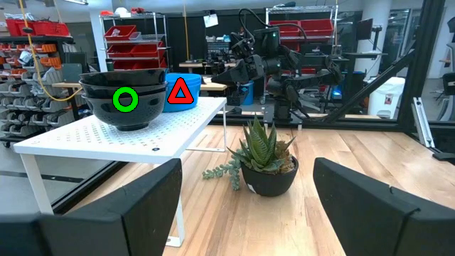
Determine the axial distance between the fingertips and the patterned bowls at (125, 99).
~18.9 cm
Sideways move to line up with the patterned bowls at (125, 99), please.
left: 14.2 cm
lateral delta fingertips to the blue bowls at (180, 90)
left: 10.3 cm
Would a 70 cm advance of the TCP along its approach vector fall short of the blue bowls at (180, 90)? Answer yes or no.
no
